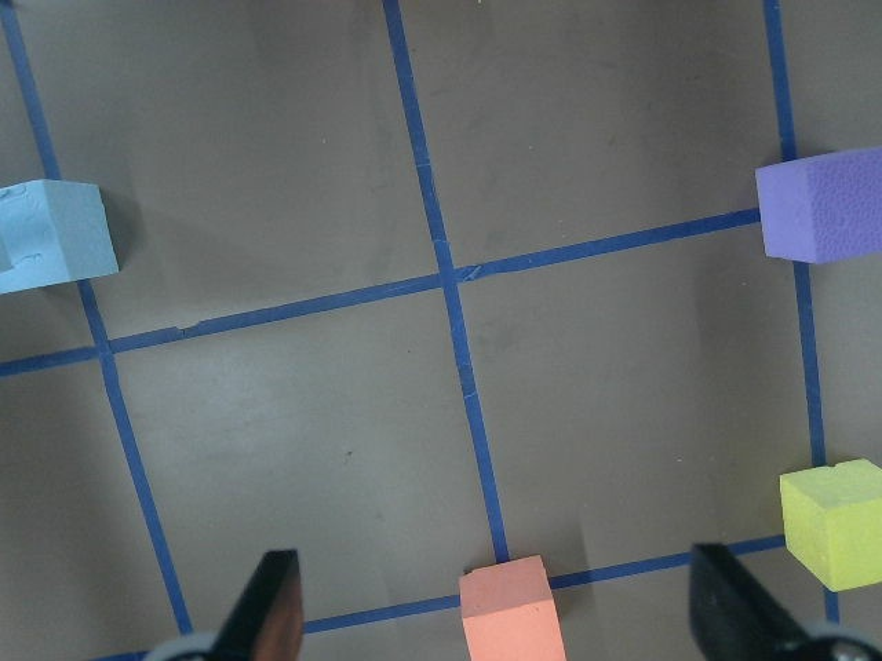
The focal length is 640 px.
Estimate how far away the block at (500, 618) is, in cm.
39.9
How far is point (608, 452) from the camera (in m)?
0.446
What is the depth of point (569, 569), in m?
0.462
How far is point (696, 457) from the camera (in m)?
0.447
